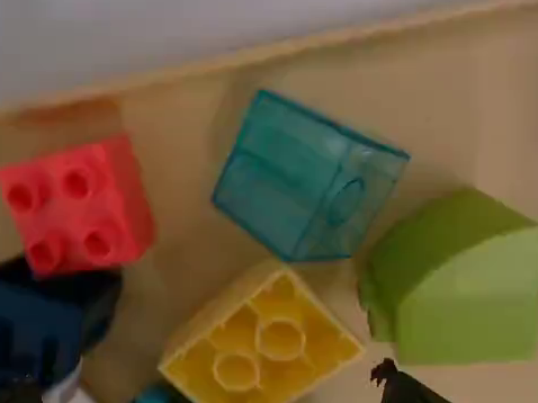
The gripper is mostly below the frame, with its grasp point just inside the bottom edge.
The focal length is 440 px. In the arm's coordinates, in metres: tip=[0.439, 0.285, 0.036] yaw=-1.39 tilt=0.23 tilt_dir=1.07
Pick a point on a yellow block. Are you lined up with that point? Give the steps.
Yellow block: pixel (262, 347)
Going straight down, the gripper lands at: (230, 332)
Error right in the image ≈ 0.009 m
Error up in the image ≈ -0.003 m
Image right, in the arm's axes = (cos(yaw), sin(yaw)) = (cos(-1.39), sin(-1.39)) = (0.180, -0.984)
Image up, in the arm's axes = (-sin(yaw), cos(yaw)) = (0.984, 0.180)
Move = error right × image right + error up × image up = 0.009 × (0.180, -0.984) + (-0.003) × (0.984, 0.180) = (-0.001, -0.009) m
Goal = tip + move = (0.439, 0.285) + (-0.001, -0.009) = (0.438, 0.276) m
Length of the move = √((-0.001)² + (-0.009)²) = 0.009 m
Lined up (within 0.02 m)? 0.009 < 0.02, so yes
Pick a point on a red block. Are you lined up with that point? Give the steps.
Red block: pixel (79, 204)
Going straight down, the gripper lands at: (230, 332)
Error right in the image ≈ -0.041 m
Error up in the image ≈ 0.035 m
Image right, in the arm's axes = (cos(yaw), sin(yaw)) = (cos(-1.39), sin(-1.39)) = (0.180, -0.984)
Image up, in the arm's axes = (-sin(yaw), cos(yaw)) = (0.984, 0.180)
Move = error right × image right + error up × image up = -0.041 × (0.180, -0.984) + 0.035 × (0.984, 0.180) = (0.027, 0.047) m
Goal = tip + move = (0.439, 0.285) + (0.027, 0.047) = (0.466, 0.332) m
Length of the move = √(0.027² + 0.047²) = 0.054 m
Lined up (within 0.02 m)? 0.054 ≥ 0.02, so no
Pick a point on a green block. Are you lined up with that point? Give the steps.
Green block: pixel (459, 280)
Going straight down, the gripper lands at: (230, 332)
Error right in the image ≈ 0.054 m
Error up in the image ≈ 0.022 m
Image right, in the arm's axes = (cos(yaw), sin(yaw)) = (cos(-1.39), sin(-1.39)) = (0.180, -0.984)
Image up, in the arm's axes = (-sin(yaw), cos(yaw)) = (0.984, 0.180)
Move = error right × image right + error up × image up = 0.054 × (0.180, -0.984) + 0.022 × (0.984, 0.180) = (0.031, -0.049) m
Goal = tip + move = (0.439, 0.285) + (0.031, -0.049) = (0.470, 0.236) m
Length of the move = √(0.031² + (-0.049)²) = 0.058 m
Lined up (within 0.02 m)? 0.058 ≥ 0.02, so no
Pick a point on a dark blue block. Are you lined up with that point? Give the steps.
Dark blue block: pixel (26, 324)
Going straight down, the gripper lands at: (230, 332)
Error right in the image ≈ -0.055 m
Error up in the image ≈ 0.003 m
Image right, in the arm's axes = (cos(yaw), sin(yaw)) = (cos(-1.39), sin(-1.39)) = (0.180, -0.984)
Image up, in the arm's axes = (-sin(yaw), cos(yaw)) = (0.984, 0.180)
Move = error right × image right + error up × image up = -0.055 × (0.180, -0.984) + 0.003 × (0.984, 0.180) = (-0.007, 0.055) m
Goal = tip + move = (0.439, 0.285) + (-0.007, 0.055) = (0.432, 0.340) m
Length of the move = √((-0.007)² + 0.055²) = 0.055 m
Lined up (within 0.02 m)? 0.055 ≥ 0.02, so no
